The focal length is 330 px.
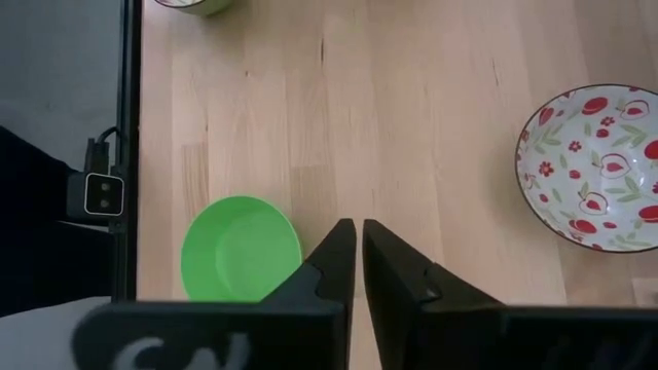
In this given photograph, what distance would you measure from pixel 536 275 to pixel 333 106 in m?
0.244

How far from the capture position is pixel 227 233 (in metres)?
0.348

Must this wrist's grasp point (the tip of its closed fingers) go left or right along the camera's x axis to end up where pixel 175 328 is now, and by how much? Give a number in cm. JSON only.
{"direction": "left", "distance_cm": 2.6}

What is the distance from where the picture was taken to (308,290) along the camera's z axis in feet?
0.202

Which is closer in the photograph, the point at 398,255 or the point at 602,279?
the point at 398,255

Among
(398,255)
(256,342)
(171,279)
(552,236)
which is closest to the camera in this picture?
(256,342)

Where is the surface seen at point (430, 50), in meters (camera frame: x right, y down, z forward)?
(0.102, -0.135, 0.331)

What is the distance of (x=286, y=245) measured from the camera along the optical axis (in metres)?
0.333

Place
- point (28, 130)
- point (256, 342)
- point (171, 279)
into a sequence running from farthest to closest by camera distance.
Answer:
point (28, 130) → point (171, 279) → point (256, 342)

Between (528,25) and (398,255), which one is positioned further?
(528,25)

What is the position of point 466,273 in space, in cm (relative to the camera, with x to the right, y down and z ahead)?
(12.3, 7.9, 29.7)

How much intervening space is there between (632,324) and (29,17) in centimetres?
235.1

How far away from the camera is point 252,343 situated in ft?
0.110

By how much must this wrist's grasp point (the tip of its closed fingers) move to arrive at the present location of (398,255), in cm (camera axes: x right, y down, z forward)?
(0.6, -0.2, -3.0)

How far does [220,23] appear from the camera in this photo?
393 millimetres

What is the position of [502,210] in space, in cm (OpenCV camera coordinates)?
(15.6, 2.2, 29.7)

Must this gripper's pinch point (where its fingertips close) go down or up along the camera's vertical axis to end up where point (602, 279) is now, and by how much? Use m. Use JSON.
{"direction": "down", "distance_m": 0.059}

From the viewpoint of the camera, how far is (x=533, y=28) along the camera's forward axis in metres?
0.311

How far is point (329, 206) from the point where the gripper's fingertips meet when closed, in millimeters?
224

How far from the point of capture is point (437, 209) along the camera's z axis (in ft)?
1.015

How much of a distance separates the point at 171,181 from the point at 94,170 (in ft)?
0.254

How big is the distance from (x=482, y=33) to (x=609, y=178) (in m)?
0.172

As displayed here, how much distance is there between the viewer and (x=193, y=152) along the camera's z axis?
0.378 metres

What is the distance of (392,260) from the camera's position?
0.251ft

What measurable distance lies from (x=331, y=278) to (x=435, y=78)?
0.306 meters

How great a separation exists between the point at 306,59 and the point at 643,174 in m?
0.316
